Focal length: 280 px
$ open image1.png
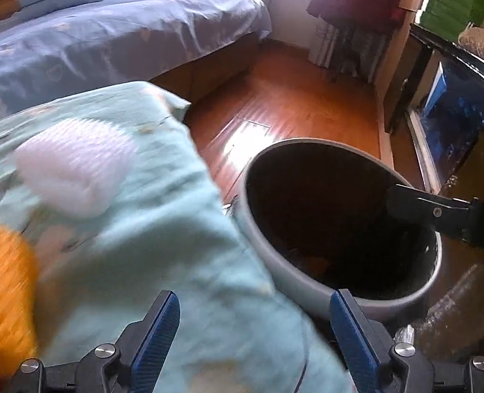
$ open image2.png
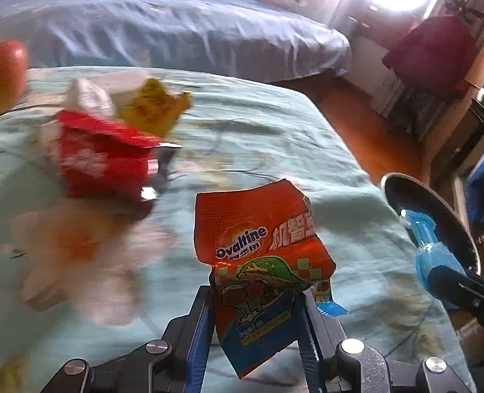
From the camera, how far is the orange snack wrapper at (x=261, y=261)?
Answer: Looks like 4.2 inches.
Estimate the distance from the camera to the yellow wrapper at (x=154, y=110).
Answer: The camera is 8.3 inches from the yellow wrapper at (x=154, y=110).
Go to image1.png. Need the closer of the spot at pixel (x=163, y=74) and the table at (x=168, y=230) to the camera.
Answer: The table at (x=168, y=230) is closest.
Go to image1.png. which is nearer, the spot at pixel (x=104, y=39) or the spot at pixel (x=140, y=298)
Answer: I'd say the spot at pixel (x=140, y=298).
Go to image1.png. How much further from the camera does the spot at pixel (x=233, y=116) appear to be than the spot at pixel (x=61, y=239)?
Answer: by 43.1 inches
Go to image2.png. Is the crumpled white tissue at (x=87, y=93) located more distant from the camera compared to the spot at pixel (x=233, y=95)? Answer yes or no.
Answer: no
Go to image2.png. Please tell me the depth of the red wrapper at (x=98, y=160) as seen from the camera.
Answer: 5.5 inches, roughly.
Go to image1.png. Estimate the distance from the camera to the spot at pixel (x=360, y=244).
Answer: About 13.3 inches.
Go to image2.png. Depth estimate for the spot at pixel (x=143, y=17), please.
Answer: Around 18.0 inches.
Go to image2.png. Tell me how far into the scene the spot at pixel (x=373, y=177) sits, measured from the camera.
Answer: 52.6 inches, roughly.
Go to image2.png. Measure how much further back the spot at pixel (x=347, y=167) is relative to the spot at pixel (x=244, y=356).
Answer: It's 7.5 inches farther away.
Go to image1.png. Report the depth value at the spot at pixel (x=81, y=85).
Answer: About 19.5 inches.
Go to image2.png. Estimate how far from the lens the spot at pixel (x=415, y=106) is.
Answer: About 78.1 inches.
